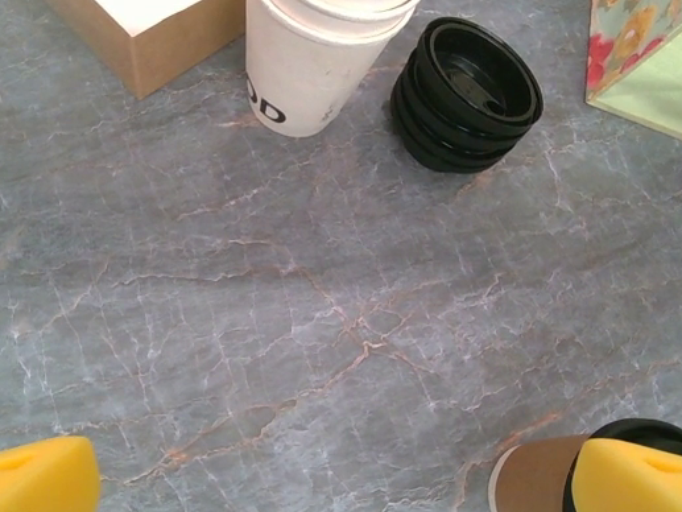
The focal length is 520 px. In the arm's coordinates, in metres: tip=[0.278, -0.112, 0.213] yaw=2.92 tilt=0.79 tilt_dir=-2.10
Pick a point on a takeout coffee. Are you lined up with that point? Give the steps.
Takeout coffee: pixel (533, 494)
Where the gripper would land, going straight down: (231, 441)
Offset right in the image ≈ 0.145 m
Offset up in the image ≈ -0.027 m
Image right, in the arm's axes = (cos(yaw), sin(yaw)) = (cos(2.92), sin(2.92)) = (-0.976, 0.220)
Image up, in the arm's axes = (-sin(yaw), cos(yaw)) = (-0.220, -0.976)
Move = offset right × image right + offset up × image up = 0.145 × (-0.976, 0.220) + (-0.027) × (-0.220, -0.976) = (-0.136, 0.058) m
New position = tip + move = (0.278, -0.112) + (-0.136, 0.058) = (0.142, -0.054) m
Distance to move = √((-0.136)² + 0.058²) = 0.148 m
Lined up (within 0.02 m)? 0.148 ≥ 0.02, so no
